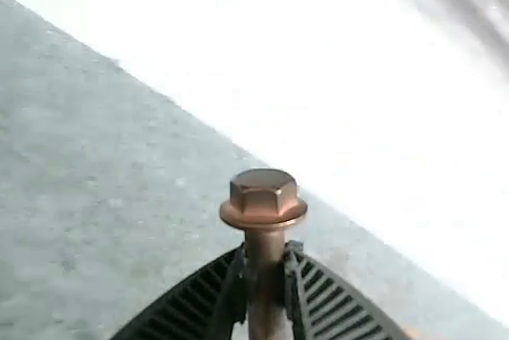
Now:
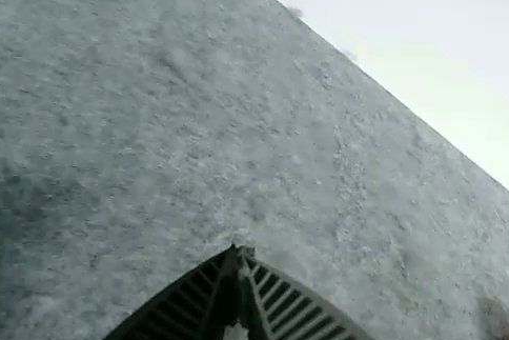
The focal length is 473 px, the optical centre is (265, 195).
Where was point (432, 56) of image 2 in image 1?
[247, 93]
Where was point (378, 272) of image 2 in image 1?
hidden
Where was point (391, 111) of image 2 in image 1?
[218, 145]
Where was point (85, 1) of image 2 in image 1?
out of view
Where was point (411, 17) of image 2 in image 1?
[222, 60]
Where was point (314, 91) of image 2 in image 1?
[139, 133]
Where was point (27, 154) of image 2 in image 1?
out of view
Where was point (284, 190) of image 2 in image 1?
[111, 230]
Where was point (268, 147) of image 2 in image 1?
[91, 192]
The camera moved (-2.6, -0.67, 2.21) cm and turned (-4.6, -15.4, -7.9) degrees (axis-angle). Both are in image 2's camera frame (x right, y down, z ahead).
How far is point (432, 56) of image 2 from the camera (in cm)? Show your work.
Same point in image 1: (247, 93)
Lens distortion: small
With the camera's turn undone = (247, 93) rotated by (4.6, 15.4, 7.9) degrees = (395, 56)
Disparity in x = 395 - 432 = -37 px
Pixels from centre = 395 - 265 = 130 px
Depth = (focal length · move right - pixels from centre · move ahead) / disparity = (473 · (-2.6) - 130 · 2.21) / (-37) = (-1229.8 - 287.3) / (-37) = -1517.1 / (-37) = 41.0 cm
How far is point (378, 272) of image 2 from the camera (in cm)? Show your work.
Same point in image 1: hidden, so can't triangulate
Depth by eye ≈ 29.3 cm
